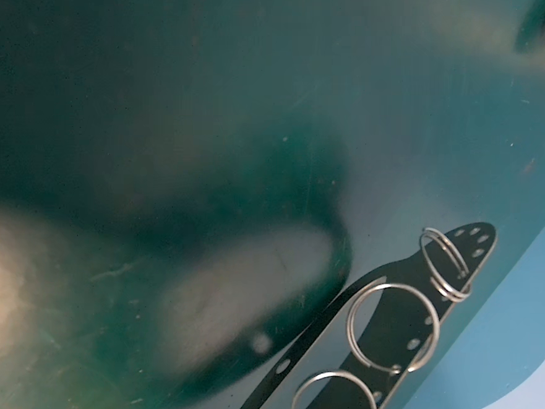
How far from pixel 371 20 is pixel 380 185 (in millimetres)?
64

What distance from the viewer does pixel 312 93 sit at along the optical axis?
0.12 meters

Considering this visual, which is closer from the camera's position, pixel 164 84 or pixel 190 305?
pixel 164 84

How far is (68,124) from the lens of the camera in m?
0.08

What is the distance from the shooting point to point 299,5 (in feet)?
0.33

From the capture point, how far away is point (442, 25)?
5.73 inches

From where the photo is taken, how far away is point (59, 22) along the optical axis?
0.07 m

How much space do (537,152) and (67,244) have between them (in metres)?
0.34

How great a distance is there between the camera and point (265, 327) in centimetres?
16.1

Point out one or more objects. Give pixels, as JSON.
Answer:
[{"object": "keyring", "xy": [339, 392]}]

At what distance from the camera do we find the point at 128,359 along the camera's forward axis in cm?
11.5

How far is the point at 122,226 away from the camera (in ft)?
0.31

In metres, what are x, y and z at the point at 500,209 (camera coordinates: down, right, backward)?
(0.007, 0.182, -0.332)

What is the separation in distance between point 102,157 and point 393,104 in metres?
0.10

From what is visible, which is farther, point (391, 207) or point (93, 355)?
point (391, 207)

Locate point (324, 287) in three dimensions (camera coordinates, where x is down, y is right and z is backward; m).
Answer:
(0.036, 0.023, -0.180)

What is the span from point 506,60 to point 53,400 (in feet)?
0.69

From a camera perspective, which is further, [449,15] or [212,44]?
[449,15]
